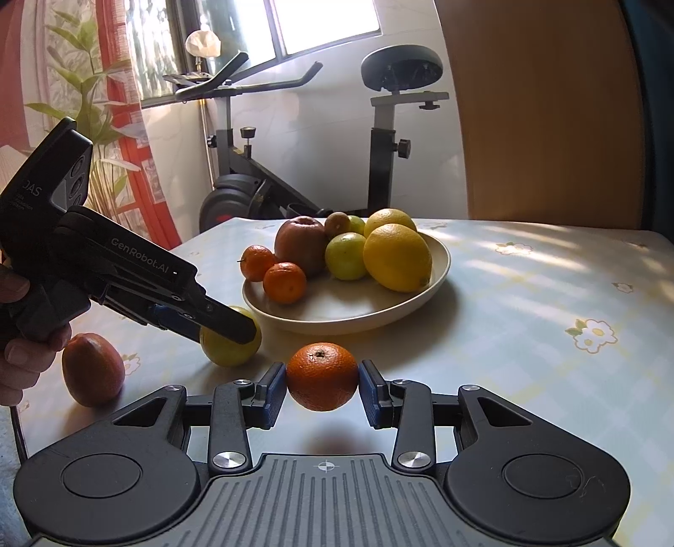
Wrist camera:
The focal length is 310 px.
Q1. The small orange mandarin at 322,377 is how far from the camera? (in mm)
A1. Approx. 131 millimetres

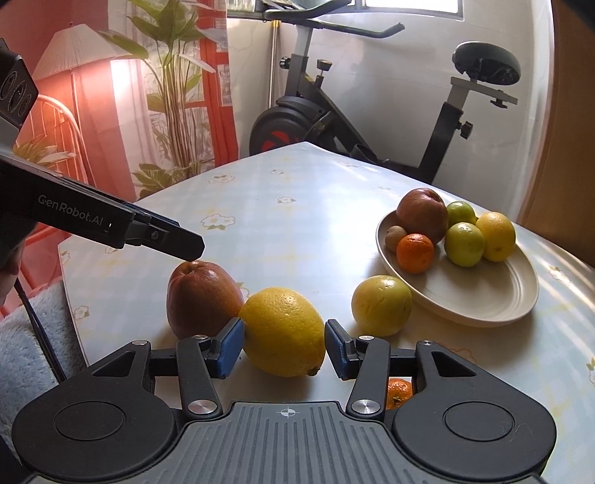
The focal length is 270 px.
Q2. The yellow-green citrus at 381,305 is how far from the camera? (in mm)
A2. Approx. 186 millimetres

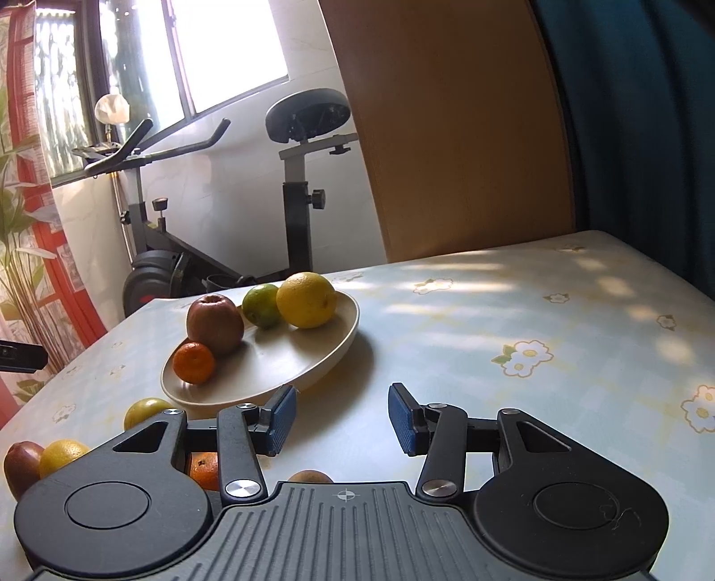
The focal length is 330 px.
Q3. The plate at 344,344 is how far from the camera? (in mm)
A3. Approx. 250 millimetres

